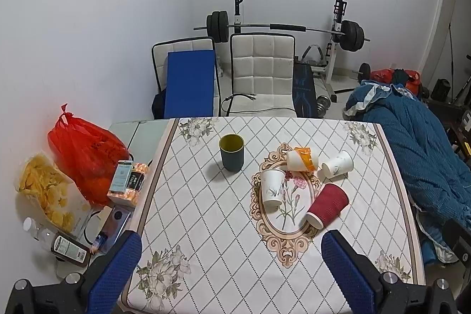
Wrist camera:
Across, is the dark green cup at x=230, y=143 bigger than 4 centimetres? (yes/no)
Yes

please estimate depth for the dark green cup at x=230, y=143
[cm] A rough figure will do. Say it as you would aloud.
Sixty-three centimetres

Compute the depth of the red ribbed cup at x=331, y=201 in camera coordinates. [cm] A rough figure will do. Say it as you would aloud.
Fifty-one centimetres

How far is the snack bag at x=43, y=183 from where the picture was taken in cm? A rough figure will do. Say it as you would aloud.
Forty-one centimetres

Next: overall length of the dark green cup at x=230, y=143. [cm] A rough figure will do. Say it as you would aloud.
Eleven centimetres

